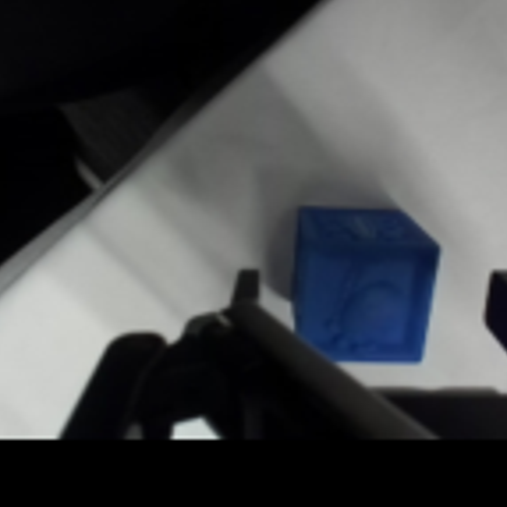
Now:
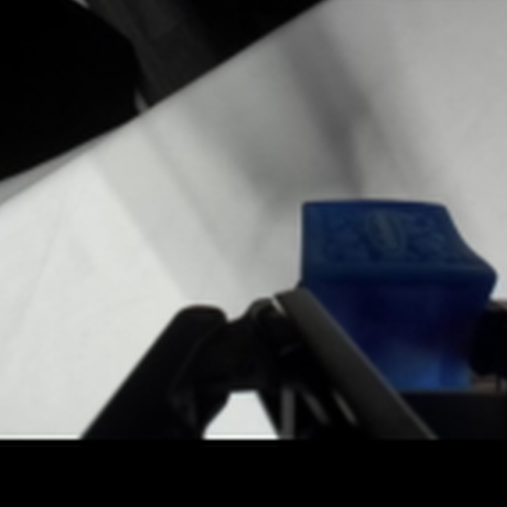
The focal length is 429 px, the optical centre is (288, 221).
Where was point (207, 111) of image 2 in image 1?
[114, 238]
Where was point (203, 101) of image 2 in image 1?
[107, 228]
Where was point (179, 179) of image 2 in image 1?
[101, 314]
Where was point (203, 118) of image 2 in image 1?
[112, 246]
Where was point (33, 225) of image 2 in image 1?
out of view
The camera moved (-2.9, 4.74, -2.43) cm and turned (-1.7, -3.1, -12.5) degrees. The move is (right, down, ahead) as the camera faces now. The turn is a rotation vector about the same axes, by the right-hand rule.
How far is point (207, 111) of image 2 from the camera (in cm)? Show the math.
Same point in image 1: (114, 238)
Lens distortion: small
With the camera's turn undone = (114, 238) rotated by (1.7, 3.1, 12.5) degrees = (142, 190)
Disparity in y = 190 - 111 = 79 px
Pixels from centre = 190 - 221 = -31 px
Depth = (focal length · move down - pixels from centre · move ahead) / disparity = (429 · 4.74 - (-31) · (-2.43)) / 79 = (2033.46 - 75.33) / 79 = 1958.13 / 79 = 24.8 cm
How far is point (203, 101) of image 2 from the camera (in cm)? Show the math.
Same point in image 1: (107, 228)
Lens distortion: small
With the camera's turn undone = (107, 228) rotated by (1.7, 3.1, 12.5) degrees = (137, 179)
Disparity in y = 179 - 101 = 78 px
Pixels from centre = 179 - 221 = -42 px
Depth = (focal length · move down - pixels from centre · move ahead) / disparity = (429 · 4.74 - (-42) · (-2.43)) / 78 = (2033.46 - 102.06) / 78 = 1931.4 / 78 = 24.8 cm
